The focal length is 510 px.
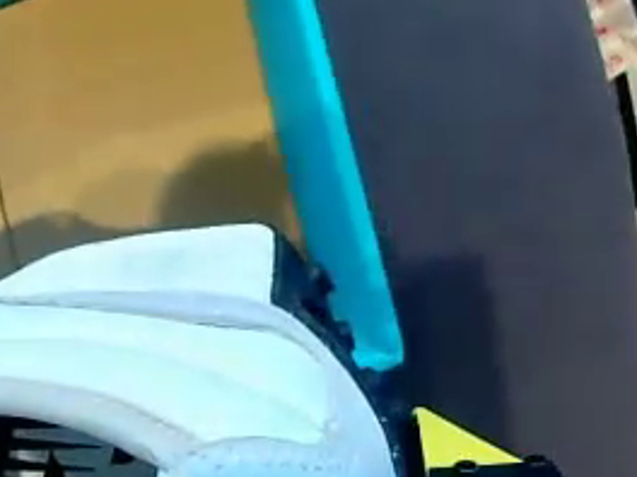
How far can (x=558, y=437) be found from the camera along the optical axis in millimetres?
418

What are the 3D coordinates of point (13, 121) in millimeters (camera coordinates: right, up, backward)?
(-223, 81, -313)

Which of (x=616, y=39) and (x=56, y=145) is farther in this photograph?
(x=616, y=39)

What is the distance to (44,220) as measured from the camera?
0.322 m

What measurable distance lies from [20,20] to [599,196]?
20.10 inches

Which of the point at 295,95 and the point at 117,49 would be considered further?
the point at 117,49

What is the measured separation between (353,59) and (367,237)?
0.193 meters

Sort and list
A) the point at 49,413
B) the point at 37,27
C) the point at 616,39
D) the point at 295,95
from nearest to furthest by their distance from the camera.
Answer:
the point at 49,413, the point at 295,95, the point at 37,27, the point at 616,39

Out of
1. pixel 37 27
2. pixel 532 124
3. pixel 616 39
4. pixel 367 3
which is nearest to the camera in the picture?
pixel 37 27

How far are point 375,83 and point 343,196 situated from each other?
6.82 inches

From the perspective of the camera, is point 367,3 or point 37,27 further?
point 367,3

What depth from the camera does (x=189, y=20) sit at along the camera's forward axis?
1.095ft

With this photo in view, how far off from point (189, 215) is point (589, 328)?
361mm

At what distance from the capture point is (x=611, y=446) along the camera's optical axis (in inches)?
17.12

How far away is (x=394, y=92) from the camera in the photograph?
0.375 m

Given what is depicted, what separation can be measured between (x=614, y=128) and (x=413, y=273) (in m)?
0.249

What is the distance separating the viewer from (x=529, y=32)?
396mm

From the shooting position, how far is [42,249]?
323 mm

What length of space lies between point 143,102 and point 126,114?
14 millimetres

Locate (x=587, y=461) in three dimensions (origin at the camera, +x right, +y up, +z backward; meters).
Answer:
(0.266, -0.231, -0.429)

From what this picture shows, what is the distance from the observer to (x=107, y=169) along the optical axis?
33.0 centimetres

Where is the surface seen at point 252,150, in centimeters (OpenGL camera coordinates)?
(-4.7, 6.1, -35.0)

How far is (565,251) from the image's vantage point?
0.409 m
